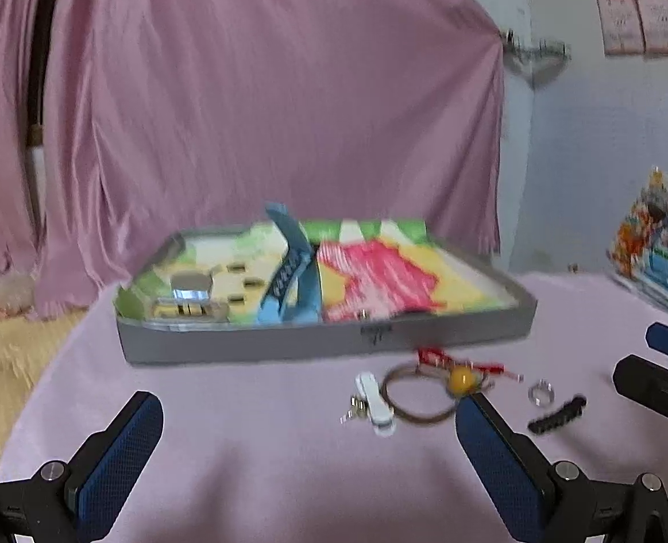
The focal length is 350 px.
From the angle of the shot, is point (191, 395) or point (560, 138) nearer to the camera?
point (191, 395)

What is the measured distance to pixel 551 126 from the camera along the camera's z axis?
115.0 centimetres

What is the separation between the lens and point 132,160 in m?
0.849

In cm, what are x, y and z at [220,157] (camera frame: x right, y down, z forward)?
(-32.5, -33.5, 95.4)

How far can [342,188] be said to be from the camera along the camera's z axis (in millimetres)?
1088

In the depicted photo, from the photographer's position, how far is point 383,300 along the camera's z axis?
338 millimetres

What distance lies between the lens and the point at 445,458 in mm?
168

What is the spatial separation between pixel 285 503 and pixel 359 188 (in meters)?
1.038

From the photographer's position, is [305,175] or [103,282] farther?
[305,175]

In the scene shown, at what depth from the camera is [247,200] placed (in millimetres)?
1011

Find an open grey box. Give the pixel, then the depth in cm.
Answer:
[315,341], 23.6 cm

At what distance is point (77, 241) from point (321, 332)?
884mm

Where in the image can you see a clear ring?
[541,392]

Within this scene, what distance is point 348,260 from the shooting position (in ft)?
1.423

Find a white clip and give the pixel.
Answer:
(376, 403)

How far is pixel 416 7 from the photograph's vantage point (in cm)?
93.3

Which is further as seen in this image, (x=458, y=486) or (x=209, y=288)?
(x=209, y=288)

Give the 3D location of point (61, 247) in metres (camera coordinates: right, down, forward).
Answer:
(-0.804, -0.086, 0.821)

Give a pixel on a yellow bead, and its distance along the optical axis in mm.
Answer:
(464,381), 203 mm

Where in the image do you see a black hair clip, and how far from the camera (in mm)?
[558, 416], 191 mm

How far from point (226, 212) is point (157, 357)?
32.89 inches

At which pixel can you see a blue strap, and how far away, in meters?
(291, 269), 0.246 meters

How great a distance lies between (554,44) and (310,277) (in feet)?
4.773
